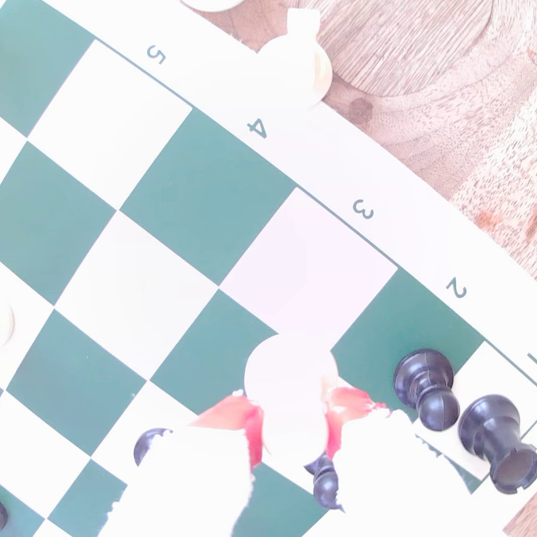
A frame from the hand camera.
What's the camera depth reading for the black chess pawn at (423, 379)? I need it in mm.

174 mm.

